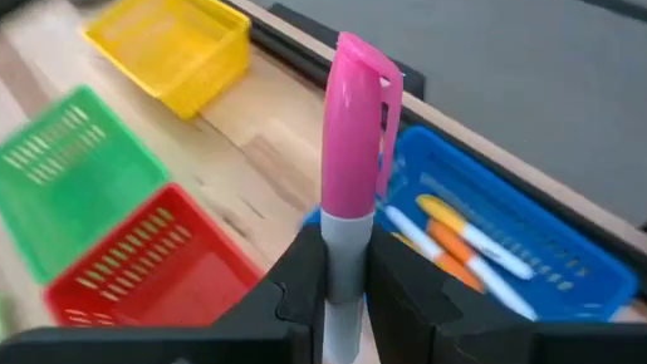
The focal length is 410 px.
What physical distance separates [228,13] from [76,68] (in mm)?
213

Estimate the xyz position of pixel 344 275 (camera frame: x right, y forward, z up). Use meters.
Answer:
(0.005, 0.092, -0.021)

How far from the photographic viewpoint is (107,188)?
358mm

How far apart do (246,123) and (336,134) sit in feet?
1.010

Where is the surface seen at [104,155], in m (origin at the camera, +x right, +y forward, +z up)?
(-0.208, 0.376, 0.026)

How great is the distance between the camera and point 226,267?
0.306 meters

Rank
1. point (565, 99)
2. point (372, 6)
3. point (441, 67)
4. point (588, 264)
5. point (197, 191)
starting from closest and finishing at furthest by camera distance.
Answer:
point (588, 264) < point (197, 191) < point (565, 99) < point (441, 67) < point (372, 6)

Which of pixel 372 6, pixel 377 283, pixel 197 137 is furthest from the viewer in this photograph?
pixel 372 6

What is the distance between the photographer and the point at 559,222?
0.771 feet

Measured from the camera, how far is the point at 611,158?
4.023ft

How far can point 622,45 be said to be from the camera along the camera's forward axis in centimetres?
143.0

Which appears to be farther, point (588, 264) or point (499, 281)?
point (499, 281)

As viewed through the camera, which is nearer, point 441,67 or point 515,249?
point 515,249

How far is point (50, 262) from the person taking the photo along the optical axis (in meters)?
0.292

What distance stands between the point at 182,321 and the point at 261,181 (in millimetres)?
124

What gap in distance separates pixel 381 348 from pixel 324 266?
2.2 centimetres

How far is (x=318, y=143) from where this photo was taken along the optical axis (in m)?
0.352

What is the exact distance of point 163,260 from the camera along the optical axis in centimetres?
31.4

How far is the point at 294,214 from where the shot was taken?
1.057 ft

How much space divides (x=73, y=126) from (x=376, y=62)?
37.2 cm

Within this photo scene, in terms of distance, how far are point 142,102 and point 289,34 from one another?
16.6 cm

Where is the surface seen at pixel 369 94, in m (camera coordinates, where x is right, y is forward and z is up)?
(0.009, 0.076, 0.016)

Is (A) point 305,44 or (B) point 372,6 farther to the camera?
(B) point 372,6
